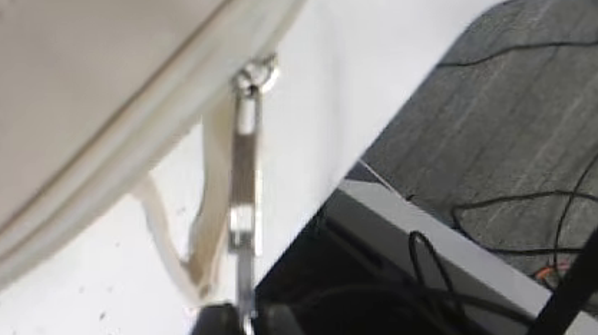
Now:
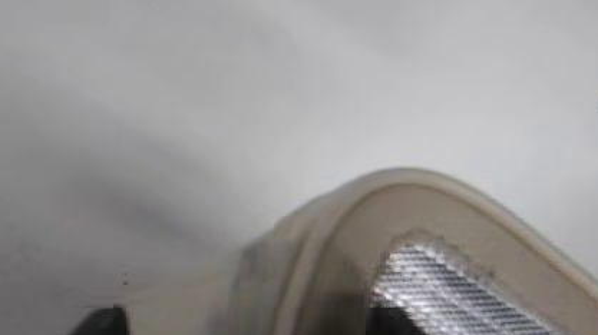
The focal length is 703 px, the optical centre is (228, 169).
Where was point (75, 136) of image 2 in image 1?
out of view
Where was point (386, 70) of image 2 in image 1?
out of view
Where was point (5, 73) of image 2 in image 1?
out of view
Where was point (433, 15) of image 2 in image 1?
out of view
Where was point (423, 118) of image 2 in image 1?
out of view
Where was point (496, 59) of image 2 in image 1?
out of view
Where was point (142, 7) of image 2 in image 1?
out of view
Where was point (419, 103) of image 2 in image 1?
out of view
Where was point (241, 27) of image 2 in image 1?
out of view
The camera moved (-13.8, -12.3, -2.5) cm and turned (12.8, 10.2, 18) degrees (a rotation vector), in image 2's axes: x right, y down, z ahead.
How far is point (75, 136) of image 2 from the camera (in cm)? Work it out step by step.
Same point in image 1: out of view, so can't triangulate
Depth by eye ≈ 26.2 cm
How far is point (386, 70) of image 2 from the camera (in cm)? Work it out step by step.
Same point in image 1: out of view, so can't triangulate
Depth by eye ≈ 33.1 cm
